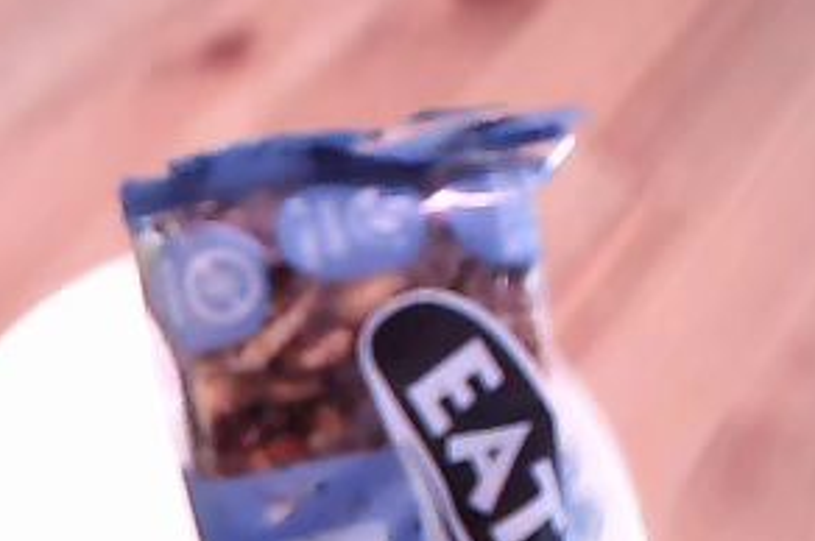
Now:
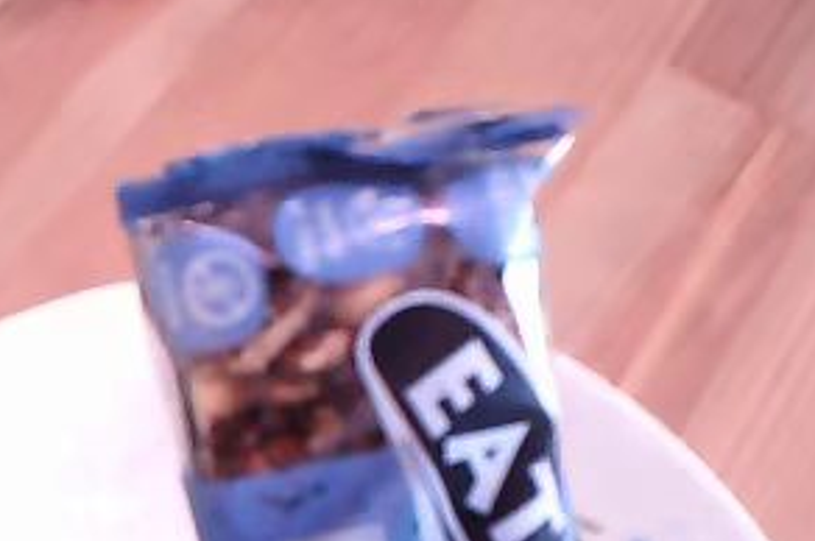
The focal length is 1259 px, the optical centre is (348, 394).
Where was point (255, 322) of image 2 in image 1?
moved
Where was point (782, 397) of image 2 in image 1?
[632, 364]
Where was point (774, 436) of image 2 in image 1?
[623, 387]
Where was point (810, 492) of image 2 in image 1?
[642, 423]
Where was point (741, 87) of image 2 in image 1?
[630, 167]
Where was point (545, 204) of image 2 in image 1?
hidden
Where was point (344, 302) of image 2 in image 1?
moved
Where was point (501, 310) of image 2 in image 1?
moved
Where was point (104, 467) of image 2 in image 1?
hidden
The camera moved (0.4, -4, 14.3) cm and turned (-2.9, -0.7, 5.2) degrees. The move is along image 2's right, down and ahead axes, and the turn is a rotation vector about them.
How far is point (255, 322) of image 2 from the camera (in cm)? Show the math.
In image 1: it moved, so can't triangulate
Depth ≈ 10.5 cm
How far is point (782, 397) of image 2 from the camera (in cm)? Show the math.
In image 1: (632, 364)
Lens distortion: small
With the camera's turn undone = (632, 364) rotated by (2.9, 0.7, -5.2) degrees = (642, 274)
Shift in x = 642 - 782 = -140 px
Pixels from centre = 642 - 348 = 294 px
Depth = (focal length · move right - pixels from centre · move ahead) / shift = (1259 · 0.4 - 294 · 14.3) / (-140) = (503.6 - 4204.2) / (-140) = -3700.6 / (-140) = 26.4 cm
